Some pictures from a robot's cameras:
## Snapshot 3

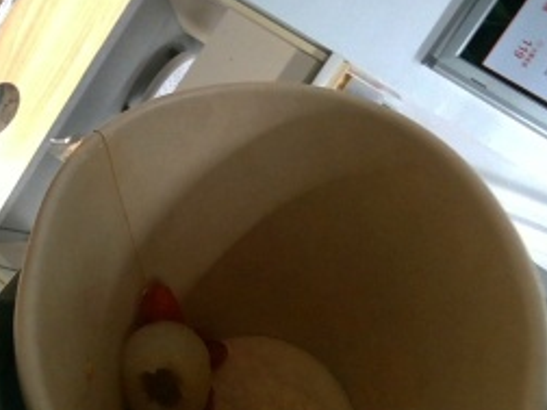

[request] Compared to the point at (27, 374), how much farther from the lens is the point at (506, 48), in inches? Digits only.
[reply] 54.1
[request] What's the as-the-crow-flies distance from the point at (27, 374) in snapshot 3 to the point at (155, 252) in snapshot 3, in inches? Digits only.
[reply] 2.3
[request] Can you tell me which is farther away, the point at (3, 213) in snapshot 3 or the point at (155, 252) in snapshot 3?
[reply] point at (3, 213) in snapshot 3
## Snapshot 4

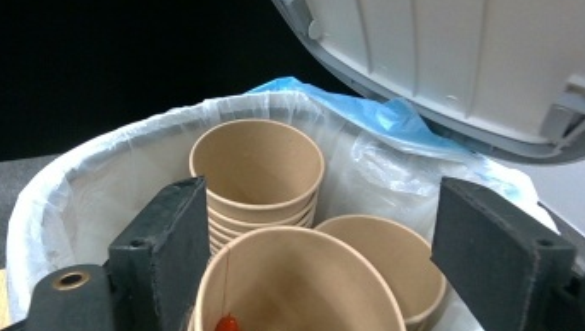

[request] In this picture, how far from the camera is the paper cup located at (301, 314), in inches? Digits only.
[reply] 6.9
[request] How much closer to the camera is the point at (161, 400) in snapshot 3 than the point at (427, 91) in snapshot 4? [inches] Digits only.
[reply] 4.1
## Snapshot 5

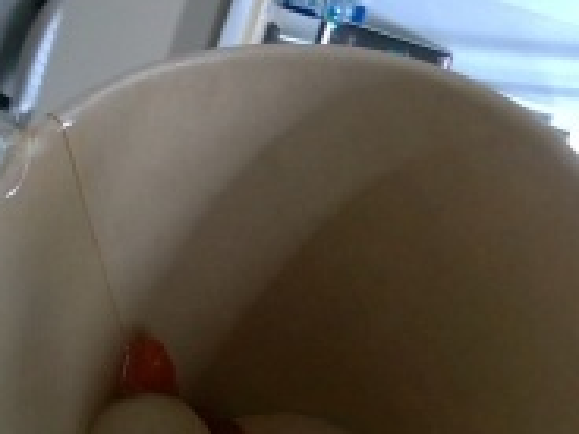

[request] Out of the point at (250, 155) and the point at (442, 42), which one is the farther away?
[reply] point at (442, 42)
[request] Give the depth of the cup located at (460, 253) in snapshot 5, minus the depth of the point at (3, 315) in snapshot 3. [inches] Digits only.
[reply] 1.3
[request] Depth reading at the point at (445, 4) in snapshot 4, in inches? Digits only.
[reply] 6.0
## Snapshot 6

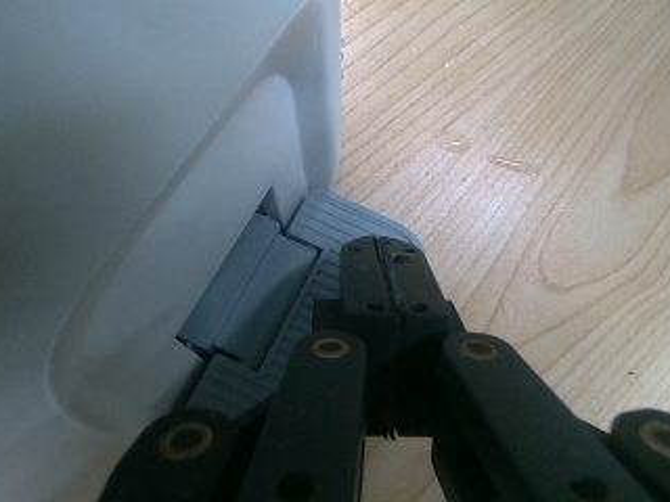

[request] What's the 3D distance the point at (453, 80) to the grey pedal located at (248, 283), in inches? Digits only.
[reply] 4.3
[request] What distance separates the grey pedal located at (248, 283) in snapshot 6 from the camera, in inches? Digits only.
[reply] 3.8
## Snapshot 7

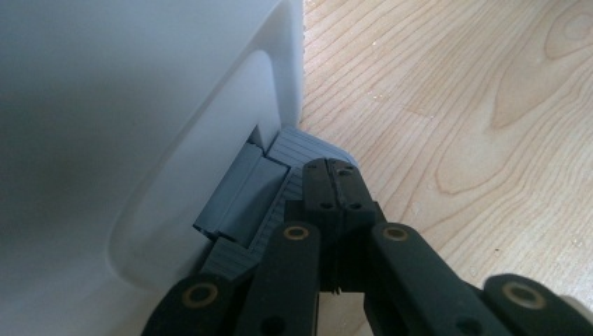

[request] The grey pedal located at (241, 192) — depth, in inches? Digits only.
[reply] 3.8
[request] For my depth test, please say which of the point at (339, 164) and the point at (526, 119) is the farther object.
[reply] point at (526, 119)
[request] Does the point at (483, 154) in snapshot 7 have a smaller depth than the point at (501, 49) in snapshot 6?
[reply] Yes
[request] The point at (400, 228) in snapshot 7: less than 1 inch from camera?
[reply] No
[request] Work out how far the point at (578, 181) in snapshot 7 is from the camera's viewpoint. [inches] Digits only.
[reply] 4.8
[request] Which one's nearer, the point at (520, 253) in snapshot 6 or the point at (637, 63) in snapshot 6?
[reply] point at (520, 253) in snapshot 6
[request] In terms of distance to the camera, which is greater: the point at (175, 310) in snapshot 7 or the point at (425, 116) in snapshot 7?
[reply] point at (425, 116) in snapshot 7
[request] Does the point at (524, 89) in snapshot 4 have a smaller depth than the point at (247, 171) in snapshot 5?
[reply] No
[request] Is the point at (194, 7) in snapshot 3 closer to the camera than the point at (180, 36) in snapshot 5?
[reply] No
